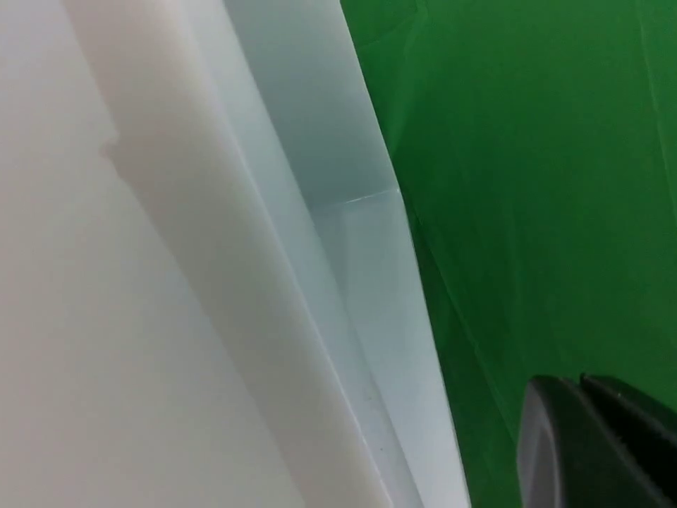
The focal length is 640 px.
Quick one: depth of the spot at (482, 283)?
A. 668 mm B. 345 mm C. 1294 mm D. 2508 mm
A
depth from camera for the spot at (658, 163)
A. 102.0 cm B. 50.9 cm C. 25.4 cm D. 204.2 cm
B
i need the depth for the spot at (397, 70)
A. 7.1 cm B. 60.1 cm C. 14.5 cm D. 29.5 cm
B
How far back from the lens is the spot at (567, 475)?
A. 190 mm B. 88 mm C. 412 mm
B
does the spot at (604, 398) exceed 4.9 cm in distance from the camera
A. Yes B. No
A
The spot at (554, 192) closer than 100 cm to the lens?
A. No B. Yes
B
